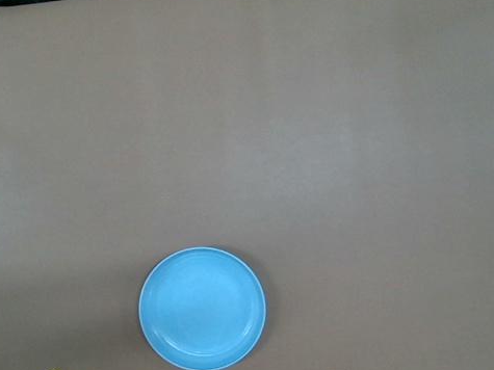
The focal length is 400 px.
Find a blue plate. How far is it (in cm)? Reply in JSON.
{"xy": [202, 301], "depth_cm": 64.5}
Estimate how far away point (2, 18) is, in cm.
62.3
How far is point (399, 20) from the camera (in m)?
0.625
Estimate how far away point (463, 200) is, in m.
0.642
